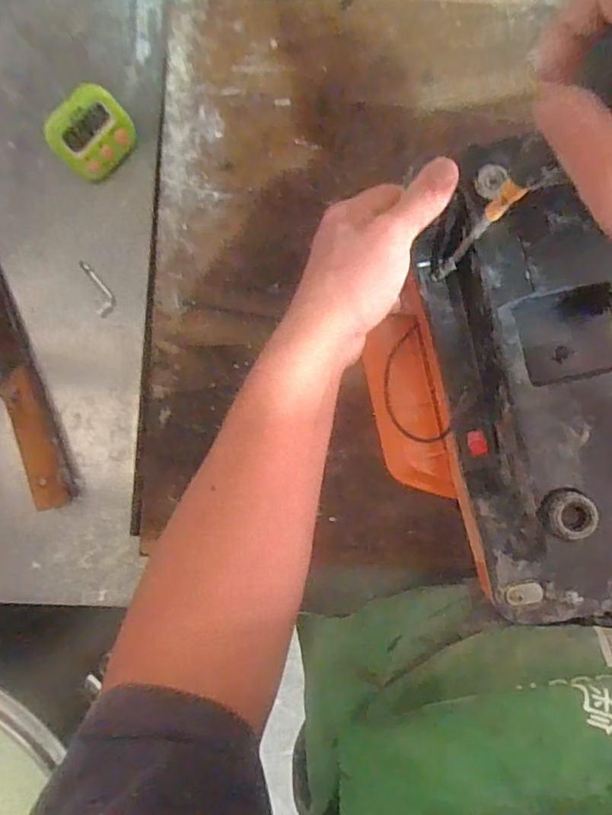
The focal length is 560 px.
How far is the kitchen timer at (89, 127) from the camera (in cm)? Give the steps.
Edges: (60, 104), (121, 164)
Real span ≈ 7.0 cm
Apparent span = √((121 - 60)² + (164 - 104)²) = 86 px
Depth = focal length × real span / apparent span = 560 × 7.0 / 86 = 45.6 cm
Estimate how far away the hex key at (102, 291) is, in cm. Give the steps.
Edges: (82, 261), (104, 318)
Real span ≈ 5.3 cm
Apparent span = √((104 - 82)² + (318 - 261)²) = 61 px
Depth = focal length × real span / apparent span = 560 × 5.3 / 61 = 48.7 cm
